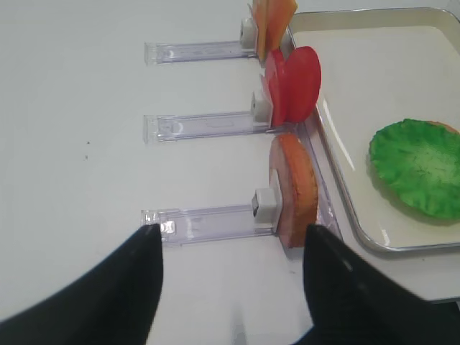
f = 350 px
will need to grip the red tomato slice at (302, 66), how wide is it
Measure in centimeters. 3.2 cm, roughly.
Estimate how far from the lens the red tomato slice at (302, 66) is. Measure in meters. Around 0.365 m.
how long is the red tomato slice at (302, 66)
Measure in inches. I'd say 3.1 in.
